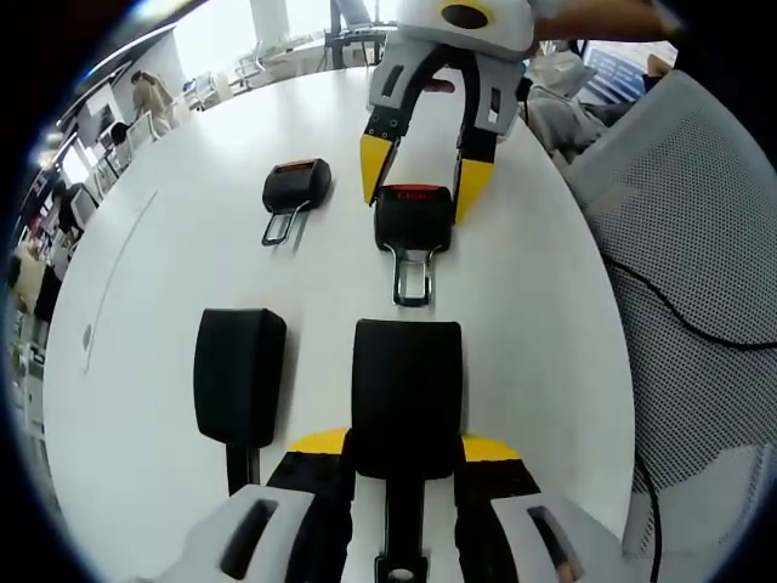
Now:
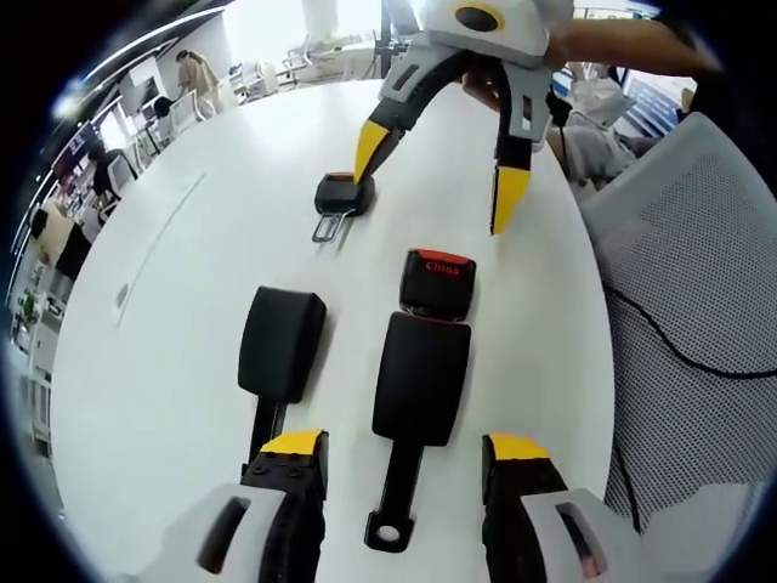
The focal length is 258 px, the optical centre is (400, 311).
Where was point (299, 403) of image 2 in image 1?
[271, 444]
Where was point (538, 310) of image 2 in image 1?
[537, 292]
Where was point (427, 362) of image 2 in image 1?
[415, 380]
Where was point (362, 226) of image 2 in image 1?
[319, 219]
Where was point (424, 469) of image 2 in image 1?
[429, 500]
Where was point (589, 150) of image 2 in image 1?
[555, 121]
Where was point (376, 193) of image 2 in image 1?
[333, 180]
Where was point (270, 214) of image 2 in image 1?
[219, 222]
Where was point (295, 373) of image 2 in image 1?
[257, 410]
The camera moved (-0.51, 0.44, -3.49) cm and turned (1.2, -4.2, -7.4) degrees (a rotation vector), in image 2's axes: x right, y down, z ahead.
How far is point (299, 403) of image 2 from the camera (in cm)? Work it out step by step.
Same point in image 1: (271, 444)
Lens distortion: too large to triangulate
Depth by eye ≈ 15.9 cm
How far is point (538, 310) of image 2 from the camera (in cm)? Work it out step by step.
Same point in image 1: (537, 292)
Lens distortion: too large to triangulate
Depth by eye ≈ 18.6 cm
